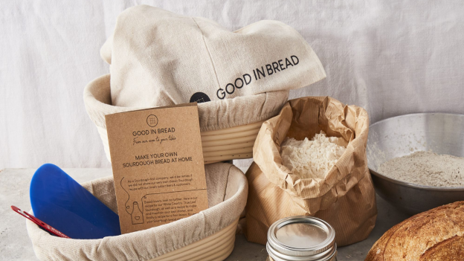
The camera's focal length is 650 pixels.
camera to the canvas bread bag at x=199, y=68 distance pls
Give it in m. about 0.730 m
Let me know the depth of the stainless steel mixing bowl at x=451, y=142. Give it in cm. about 89.8 cm
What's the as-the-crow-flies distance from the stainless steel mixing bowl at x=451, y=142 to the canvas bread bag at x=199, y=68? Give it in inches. about 14.6 in
